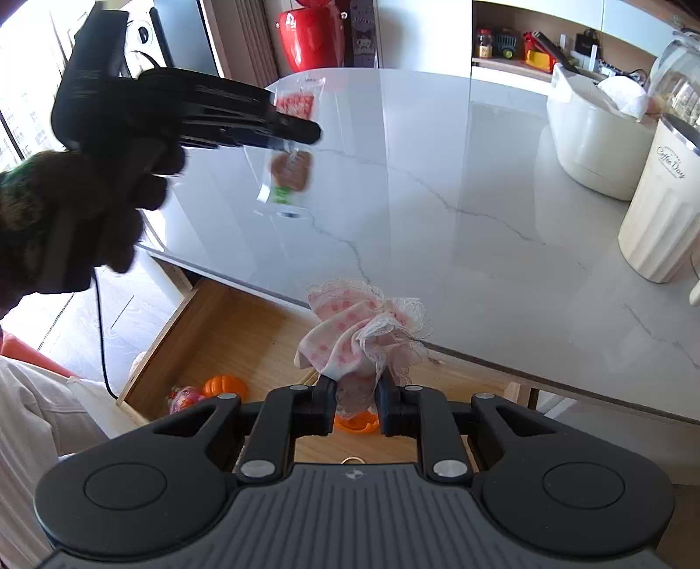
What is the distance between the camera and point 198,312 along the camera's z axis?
41.7 centimetres

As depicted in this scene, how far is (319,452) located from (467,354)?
8.79 inches

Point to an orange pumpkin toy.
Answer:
(225,388)

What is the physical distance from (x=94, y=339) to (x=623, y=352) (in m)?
1.173

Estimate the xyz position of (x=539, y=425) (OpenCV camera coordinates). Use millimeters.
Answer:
(48, 34, 71)

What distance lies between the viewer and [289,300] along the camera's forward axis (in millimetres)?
252

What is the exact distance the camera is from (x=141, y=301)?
818 millimetres

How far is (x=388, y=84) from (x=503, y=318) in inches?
19.89

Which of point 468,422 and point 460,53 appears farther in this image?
point 460,53

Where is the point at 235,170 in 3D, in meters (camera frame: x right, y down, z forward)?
(-0.155, -0.164, 0.381)

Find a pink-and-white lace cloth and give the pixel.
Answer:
(363,333)

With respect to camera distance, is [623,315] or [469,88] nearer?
[623,315]

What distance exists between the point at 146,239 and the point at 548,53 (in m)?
1.679

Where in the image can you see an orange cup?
(357,423)

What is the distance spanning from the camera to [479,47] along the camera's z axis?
1092mm

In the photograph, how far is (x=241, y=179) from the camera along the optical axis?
0.363m

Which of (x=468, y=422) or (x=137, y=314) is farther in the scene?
(x=137, y=314)

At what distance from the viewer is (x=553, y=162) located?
325mm

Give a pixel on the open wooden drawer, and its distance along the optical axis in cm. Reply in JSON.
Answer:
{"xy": [210, 333], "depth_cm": 44.0}

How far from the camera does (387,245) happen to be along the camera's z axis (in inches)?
10.65

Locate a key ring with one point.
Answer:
(354,458)

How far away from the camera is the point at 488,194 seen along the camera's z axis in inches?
11.71
